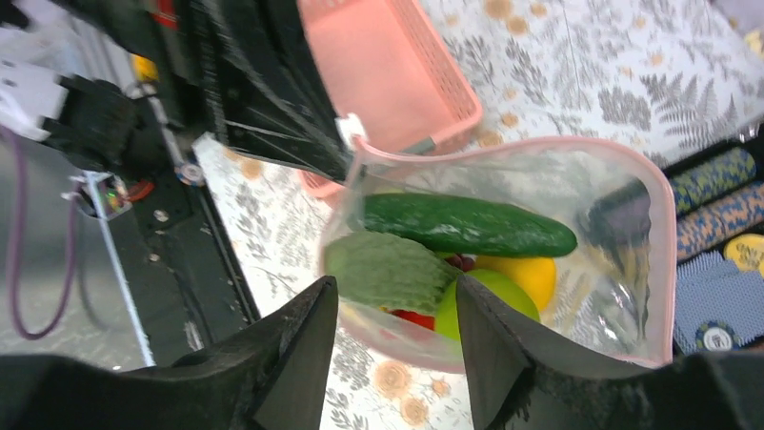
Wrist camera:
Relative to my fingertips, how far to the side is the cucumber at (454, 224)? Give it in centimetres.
3.2 cm to the right
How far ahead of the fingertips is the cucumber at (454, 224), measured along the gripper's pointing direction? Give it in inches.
2.8 in
